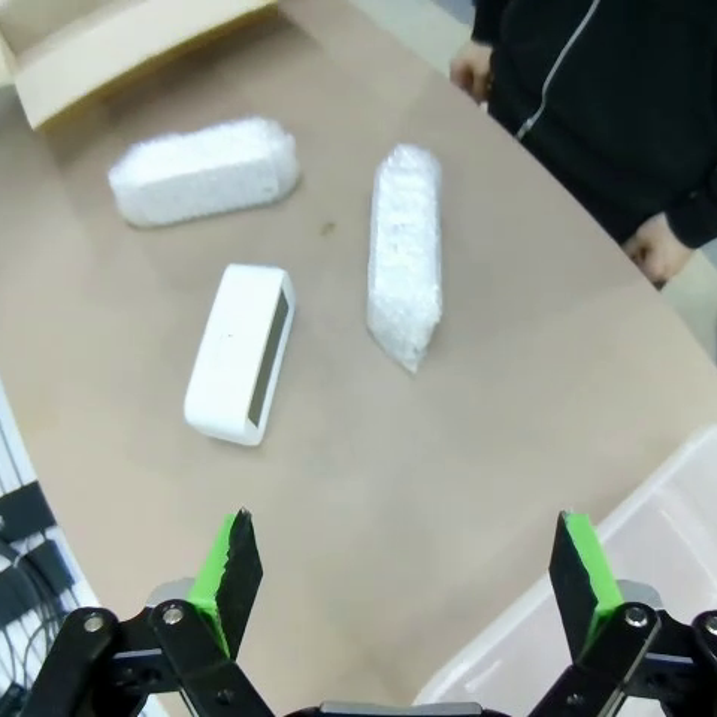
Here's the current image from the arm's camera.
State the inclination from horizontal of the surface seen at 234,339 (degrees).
1

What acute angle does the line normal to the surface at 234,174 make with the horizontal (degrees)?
2

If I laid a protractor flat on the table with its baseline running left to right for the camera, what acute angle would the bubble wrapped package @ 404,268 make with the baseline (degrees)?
86

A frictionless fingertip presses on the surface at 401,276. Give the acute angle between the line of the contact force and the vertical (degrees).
4

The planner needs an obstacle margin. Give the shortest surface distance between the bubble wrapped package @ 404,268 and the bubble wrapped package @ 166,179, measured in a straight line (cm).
8.4

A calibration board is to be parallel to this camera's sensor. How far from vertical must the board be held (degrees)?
70

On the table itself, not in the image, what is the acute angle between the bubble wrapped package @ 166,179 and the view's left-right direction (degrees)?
10

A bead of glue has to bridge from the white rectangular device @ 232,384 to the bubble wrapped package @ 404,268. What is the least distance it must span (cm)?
6.2

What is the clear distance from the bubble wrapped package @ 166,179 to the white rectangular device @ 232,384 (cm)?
10.0

